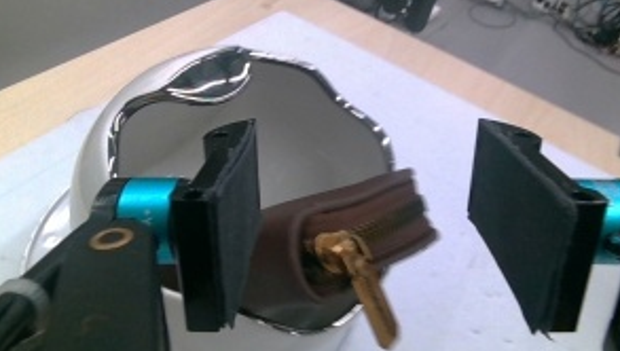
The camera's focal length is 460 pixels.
From the viewpoint of this photo, pixel <466, 22> is 2.19 m away.
Looking at pixel <386, 7> and pixel <576, 229>, the camera sits closer to pixel <576, 229>.
Comparing pixel <369, 134> and pixel <62, 20>, the smaller distance from the camera belongs to pixel <369, 134>.
A string stretched from pixel <386, 7> to pixel <466, 22> would measure 0.57 m.
Measured from the camera, pixel <411, 32> is 1.88 m away.
The picture puts pixel <149, 58> at a depth of 0.39 m.
Measured in 3D, the distance from pixel <62, 20> to pixel <369, 134> is 1.60 m.
Between pixel <149, 58> and pixel <576, 229>, the distance is 0.38 m.
